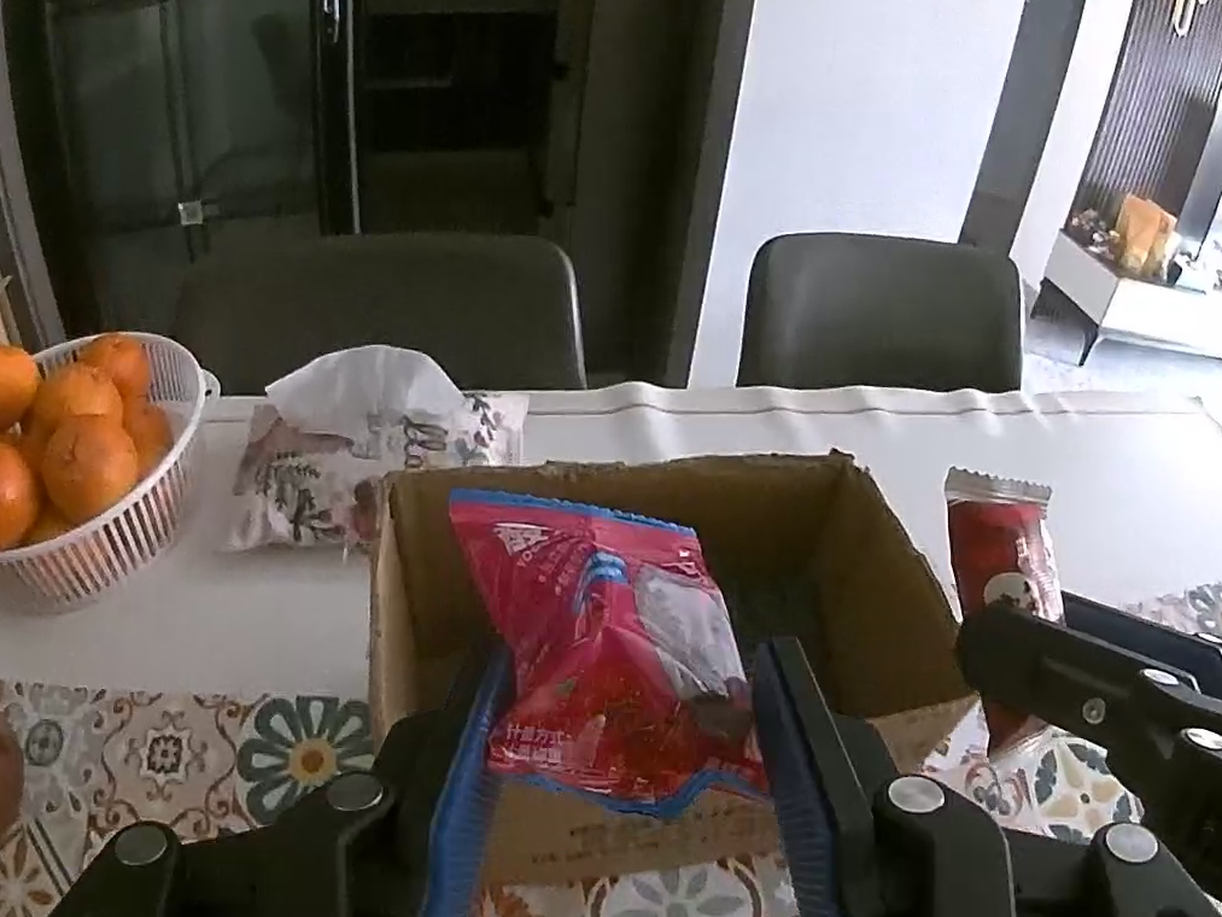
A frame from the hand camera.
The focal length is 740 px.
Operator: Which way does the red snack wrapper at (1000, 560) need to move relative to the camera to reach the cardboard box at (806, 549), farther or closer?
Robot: Farther.
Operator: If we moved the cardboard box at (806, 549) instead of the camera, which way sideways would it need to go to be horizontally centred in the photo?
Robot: Left.
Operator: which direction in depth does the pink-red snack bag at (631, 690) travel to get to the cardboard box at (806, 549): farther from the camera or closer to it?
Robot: Farther.
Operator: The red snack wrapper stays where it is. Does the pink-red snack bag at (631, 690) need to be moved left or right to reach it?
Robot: Right.
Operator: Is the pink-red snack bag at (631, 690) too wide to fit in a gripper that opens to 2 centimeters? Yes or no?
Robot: Yes.
